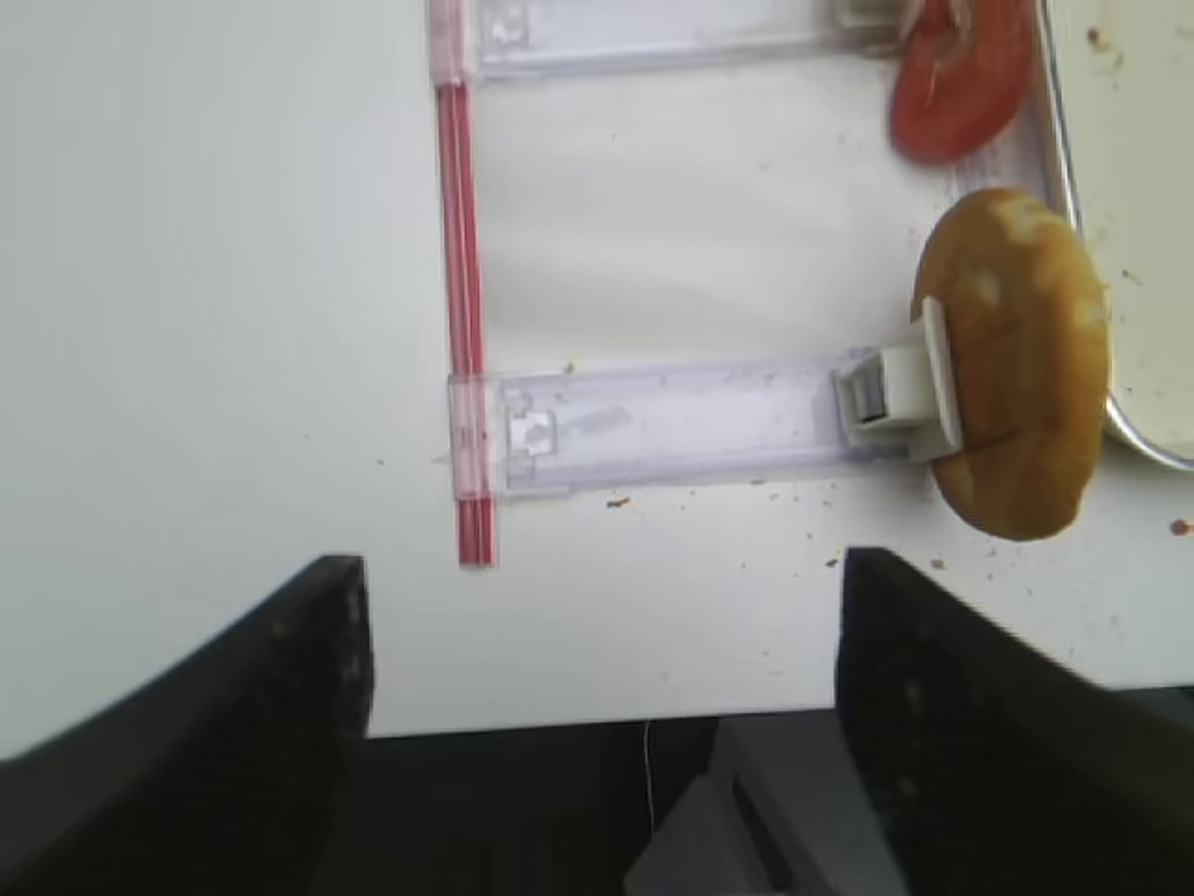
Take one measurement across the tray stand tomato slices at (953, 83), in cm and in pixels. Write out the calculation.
Real size: about 4.2 cm
Endpoints: (894, 83), (1028, 83)
Size in pixels = 1028 - 894 = 134 px
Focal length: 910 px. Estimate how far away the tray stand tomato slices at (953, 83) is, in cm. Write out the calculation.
Depth = focal length * real size / size in pixels = 910 * 4.2 / 134 = 28.5 cm
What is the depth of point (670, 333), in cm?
29.3
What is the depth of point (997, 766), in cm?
7.8
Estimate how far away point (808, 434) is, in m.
0.288
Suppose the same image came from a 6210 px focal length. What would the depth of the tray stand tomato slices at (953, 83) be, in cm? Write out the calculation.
Depth = focal length * real size / size in pixels = 6210 * 4.2 / 134 = 194.6 cm
